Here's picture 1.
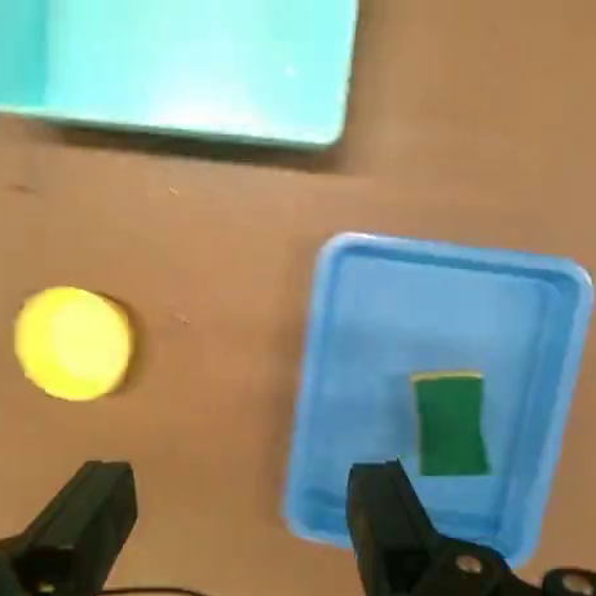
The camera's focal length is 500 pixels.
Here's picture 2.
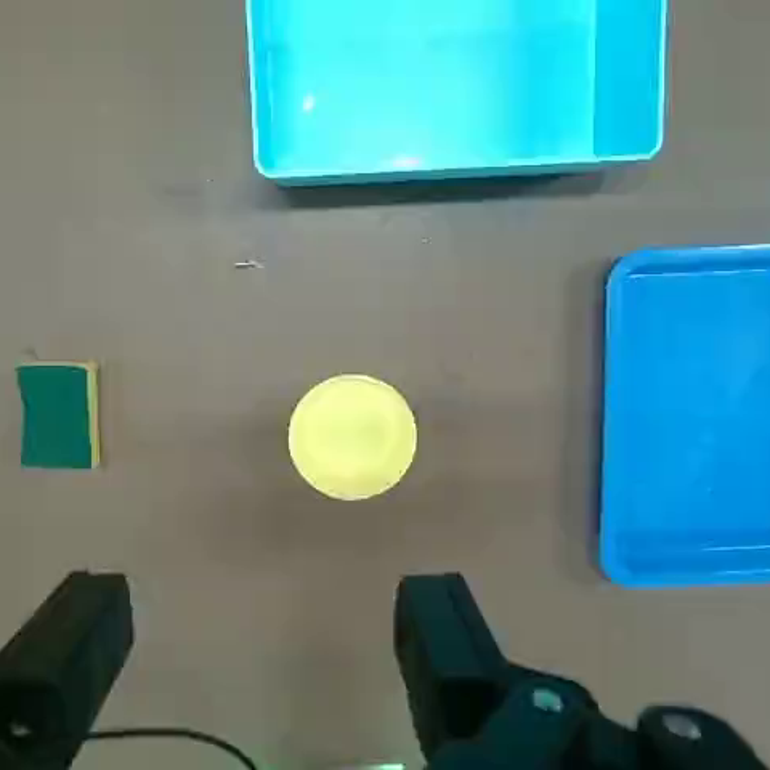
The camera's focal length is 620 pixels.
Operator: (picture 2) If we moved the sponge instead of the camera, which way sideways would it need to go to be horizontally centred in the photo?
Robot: right
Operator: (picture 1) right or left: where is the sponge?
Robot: right
